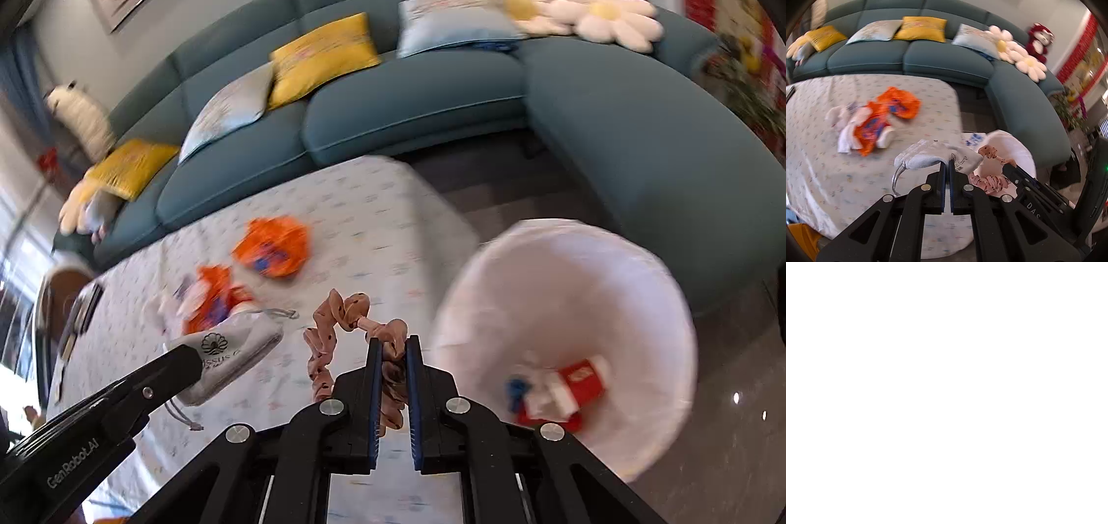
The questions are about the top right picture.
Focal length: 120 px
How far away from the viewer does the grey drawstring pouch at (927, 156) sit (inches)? 5.0
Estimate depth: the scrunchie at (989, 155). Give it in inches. 7.0
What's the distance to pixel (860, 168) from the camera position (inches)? 9.1
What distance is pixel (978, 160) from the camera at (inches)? 5.6
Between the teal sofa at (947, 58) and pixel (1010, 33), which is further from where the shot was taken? pixel (1010, 33)
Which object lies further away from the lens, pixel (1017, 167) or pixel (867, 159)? pixel (867, 159)
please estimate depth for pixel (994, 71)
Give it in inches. 35.1
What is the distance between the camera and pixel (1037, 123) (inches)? 24.2
